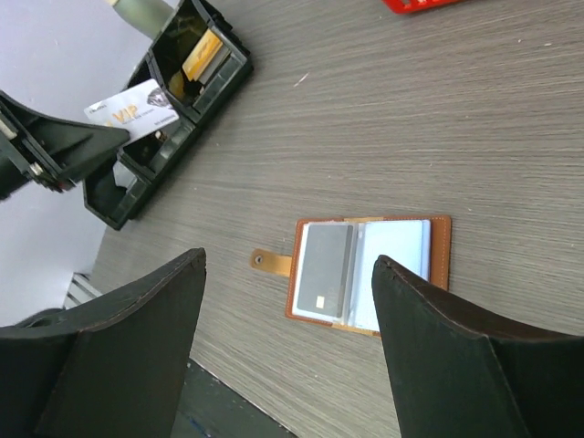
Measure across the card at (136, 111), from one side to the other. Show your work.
Real span ≈ 7.4 cm
Edges: (106, 125), (167, 98)
Span in pixels = √((167 - 106)² + (125 - 98)²) = 67 px
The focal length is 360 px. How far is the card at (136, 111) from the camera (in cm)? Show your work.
Depth = focal length × real span / span in pixels = 360 × 7.4 / 67 = 39.8 cm
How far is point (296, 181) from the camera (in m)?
0.406
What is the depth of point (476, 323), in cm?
7.8
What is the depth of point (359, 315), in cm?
30.6
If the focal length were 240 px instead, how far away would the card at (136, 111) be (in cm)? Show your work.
Depth = focal length × real span / span in pixels = 240 × 7.4 / 67 = 26.5 cm
